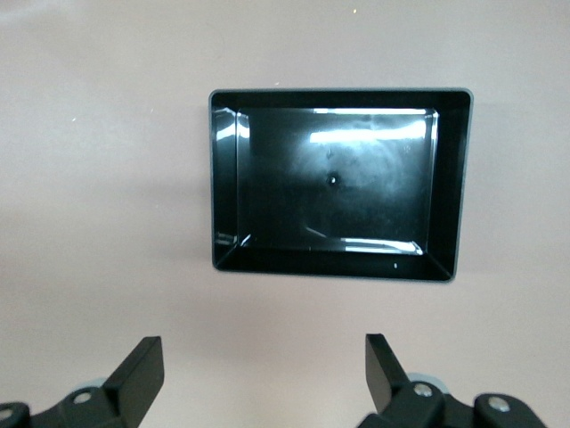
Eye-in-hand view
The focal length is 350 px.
Operator: How far apart are the point at (95, 396) and the point at (352, 212) in real space, point to point?
Robot: 18.4 in.
Operator: The point at (399, 206) — depth?
Robot: 20.9 in.
Operator: How much distance separates the camera from the point at (95, 396)?
Robot: 4.1 in.
Operator: distance camera the point at (176, 178)
Robot: 22.2 in.
Operator: If I drew a straight line from the point at (216, 406) to the point at (259, 368), how long would it be?
Robot: 4.6 in.
Operator: What distance separates the point at (275, 277) from the point at (399, 206)?
Robot: 9.0 in.
